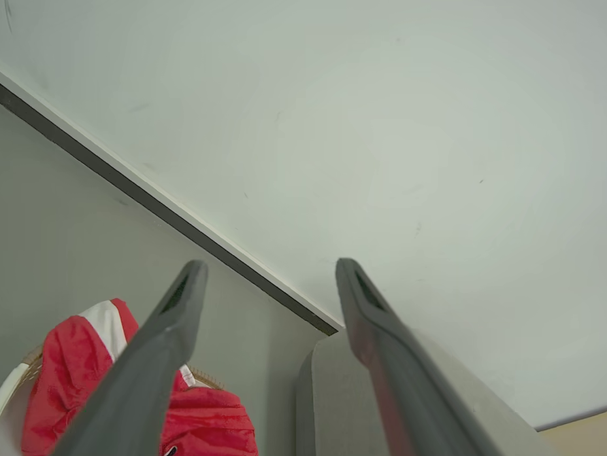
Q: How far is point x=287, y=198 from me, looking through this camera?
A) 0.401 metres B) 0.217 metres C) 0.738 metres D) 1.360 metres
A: C) 0.738 metres
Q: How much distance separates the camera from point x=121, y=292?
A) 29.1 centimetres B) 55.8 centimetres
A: B) 55.8 centimetres
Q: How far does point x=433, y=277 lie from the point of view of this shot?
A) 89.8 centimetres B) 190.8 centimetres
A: A) 89.8 centimetres
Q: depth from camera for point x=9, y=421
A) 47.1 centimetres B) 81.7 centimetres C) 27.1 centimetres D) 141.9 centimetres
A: C) 27.1 centimetres
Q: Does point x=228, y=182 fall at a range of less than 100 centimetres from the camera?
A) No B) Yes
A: B) Yes
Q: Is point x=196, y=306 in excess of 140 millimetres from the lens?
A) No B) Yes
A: A) No
